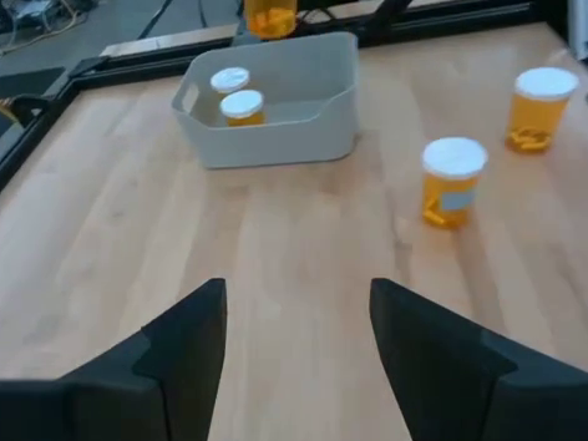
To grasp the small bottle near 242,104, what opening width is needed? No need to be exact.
roughly 43 millimeters
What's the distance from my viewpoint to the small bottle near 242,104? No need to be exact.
roughly 418 millimeters
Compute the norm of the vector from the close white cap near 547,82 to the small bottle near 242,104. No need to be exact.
roughly 278 millimeters
